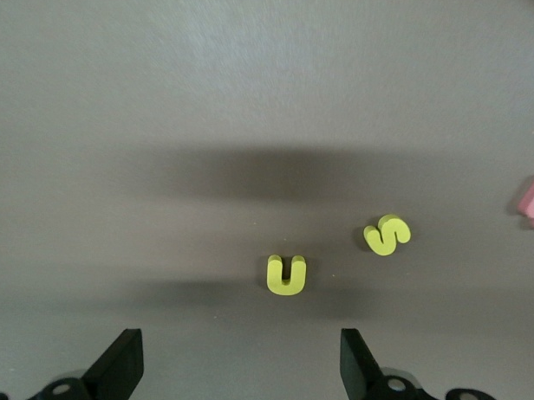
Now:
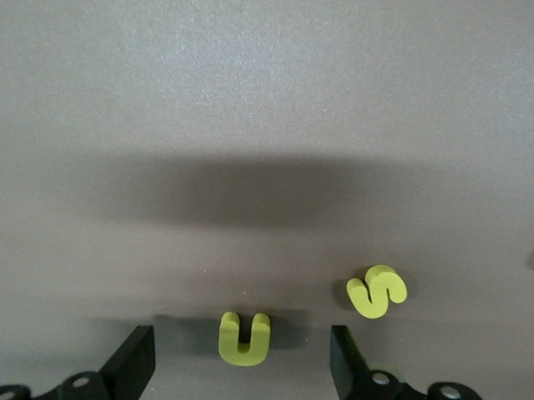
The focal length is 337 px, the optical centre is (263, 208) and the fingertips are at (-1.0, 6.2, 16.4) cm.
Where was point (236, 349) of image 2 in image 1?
[280, 282]
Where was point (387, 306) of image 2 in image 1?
[395, 245]
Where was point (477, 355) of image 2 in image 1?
[468, 282]
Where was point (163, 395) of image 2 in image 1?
[222, 323]
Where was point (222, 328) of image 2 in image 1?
[269, 266]
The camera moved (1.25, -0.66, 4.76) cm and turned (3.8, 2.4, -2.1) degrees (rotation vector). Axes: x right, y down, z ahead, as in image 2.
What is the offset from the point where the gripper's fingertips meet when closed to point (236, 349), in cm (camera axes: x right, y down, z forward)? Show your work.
In image 1: (280, 282)
Lens distortion: small
With the camera's turn undone = (280, 282) rotated by (-3.8, -2.4, 2.1) degrees = (263, 306)
Disparity in y = 306 - 349 = -43 px
Pixels from centre = 306 - 208 = 98 px
Depth = (focal length * move down - pixels from centre * move ahead) / disparity = (337 * (-0.66) - 98 * 4.76) / (-43) = (-222.42 - 466.48) / (-43) = -688.9 / (-43) = 16.0 cm
Right of the camera = (x - centre x) * depth / focal length = (236 - 263) * 16.0 / 337 = -1.3 cm
Down from the camera = (y - centre y) * depth / focal length = (349 - 208) * 16.0 / 337 = 6.7 cm
From the fingertips = (right, down, depth) - fingertips = (-1.3, 6.7, 16.0) - (-1.0, 6.2, 16.4) = (-0.3, 0.5, -0.4) cm
Between the fingers? yes
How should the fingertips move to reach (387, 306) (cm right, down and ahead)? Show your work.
In image 1: (395, 245)
Lens distortion: small
With the camera's turn undone = (395, 245) rotated by (-3.8, -2.4, 2.1) degrees = (378, 272)
Disparity in y = 272 - 306 = -34 px
Pixels from centre = 272 - 208 = 64 px
Depth = (focal length * move down - pixels from centre * move ahead) / disparity = (337 * (-0.66) - 64 * 4.76) / (-34) = (-222.42 - 304.64) / (-34) = -527.06 / (-34) = 15.5 cm
Right of the camera = (x - centre x) * depth / focal length = (387 - 263) * 15.5 / 337 = 5.7 cm
Down from the camera = (y - centre y) * depth / focal length = (306 - 208) * 15.5 / 337 = 4.5 cm
From the fingertips = (right, down, depth) - fingertips = (5.7, 4.5, 15.5) - (-1.0, 6.2, 16.4) = (6.7, -1.7, -0.9) cm
Between the fingers? no
